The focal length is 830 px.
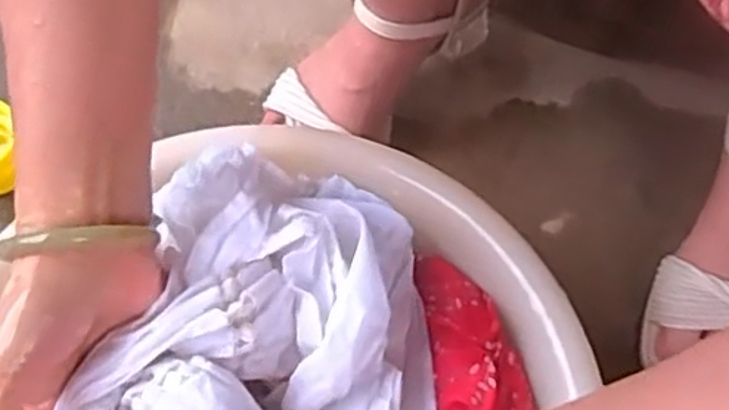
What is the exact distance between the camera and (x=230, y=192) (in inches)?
15.23

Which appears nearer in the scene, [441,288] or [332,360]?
[332,360]

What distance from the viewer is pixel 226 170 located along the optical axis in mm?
398

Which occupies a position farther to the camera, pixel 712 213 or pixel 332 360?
pixel 712 213

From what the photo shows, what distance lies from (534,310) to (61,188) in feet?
0.756

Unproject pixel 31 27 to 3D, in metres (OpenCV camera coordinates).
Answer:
(-0.129, -0.068, 0.323)

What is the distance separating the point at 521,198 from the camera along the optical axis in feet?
1.884

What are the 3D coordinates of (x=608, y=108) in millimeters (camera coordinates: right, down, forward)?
(176, -69, 605)

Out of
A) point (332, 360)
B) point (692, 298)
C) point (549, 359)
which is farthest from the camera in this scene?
point (692, 298)

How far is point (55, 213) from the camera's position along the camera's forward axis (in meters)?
0.334

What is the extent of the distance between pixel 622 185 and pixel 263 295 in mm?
306

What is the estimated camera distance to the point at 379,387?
384mm

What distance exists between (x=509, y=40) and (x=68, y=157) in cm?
38.4

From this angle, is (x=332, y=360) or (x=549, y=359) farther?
(x=549, y=359)

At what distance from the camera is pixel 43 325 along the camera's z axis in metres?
0.330

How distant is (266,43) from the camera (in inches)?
25.16

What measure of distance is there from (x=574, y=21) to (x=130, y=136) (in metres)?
0.369

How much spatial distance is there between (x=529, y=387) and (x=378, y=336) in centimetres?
8.3

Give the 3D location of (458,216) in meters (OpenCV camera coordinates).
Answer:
(0.050, 0.007, 0.442)

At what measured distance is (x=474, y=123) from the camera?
1.992 ft

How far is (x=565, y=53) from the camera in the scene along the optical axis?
62.3 cm

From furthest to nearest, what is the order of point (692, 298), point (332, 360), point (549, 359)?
point (692, 298)
point (549, 359)
point (332, 360)

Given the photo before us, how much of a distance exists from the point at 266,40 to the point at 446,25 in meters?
0.162
